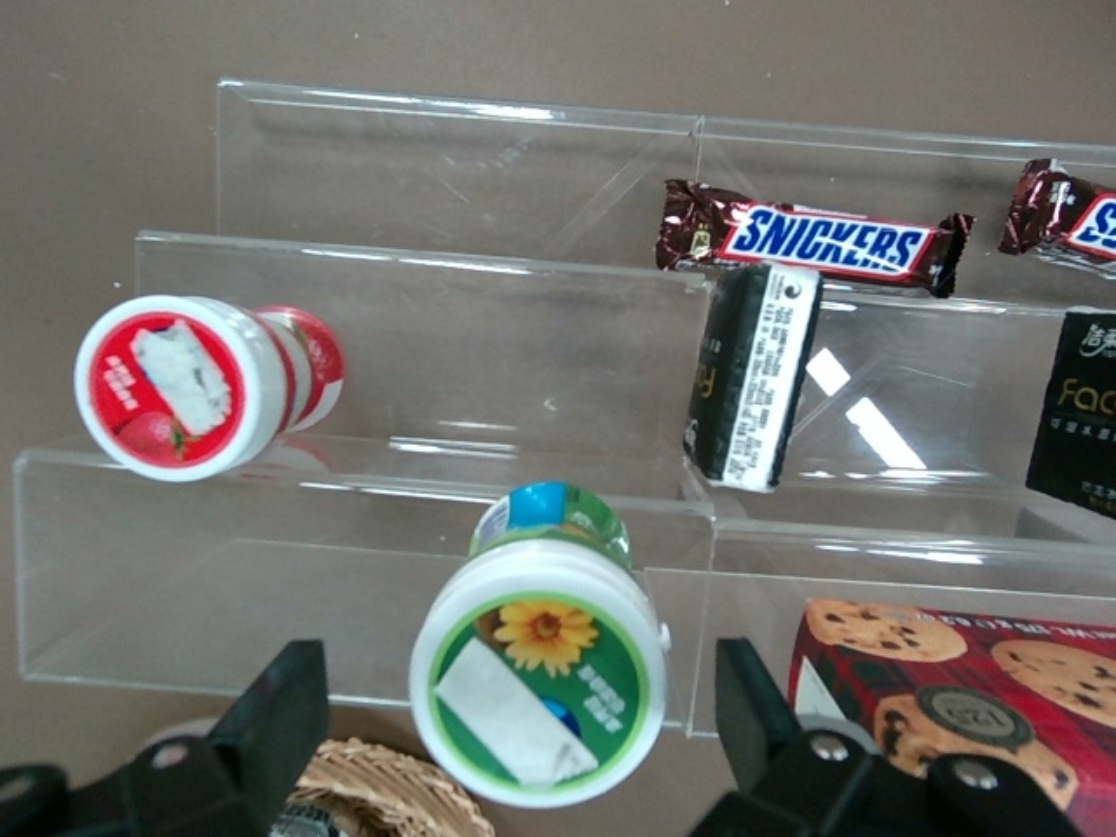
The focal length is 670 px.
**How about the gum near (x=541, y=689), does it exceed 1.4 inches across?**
yes

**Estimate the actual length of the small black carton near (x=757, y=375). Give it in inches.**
3 inches

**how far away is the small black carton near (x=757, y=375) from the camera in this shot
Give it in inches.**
9 inches

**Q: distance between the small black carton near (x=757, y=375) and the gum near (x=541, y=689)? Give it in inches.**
5 inches

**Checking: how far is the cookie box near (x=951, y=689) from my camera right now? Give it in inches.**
7 inches

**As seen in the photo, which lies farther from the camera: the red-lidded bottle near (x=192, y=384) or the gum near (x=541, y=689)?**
the red-lidded bottle

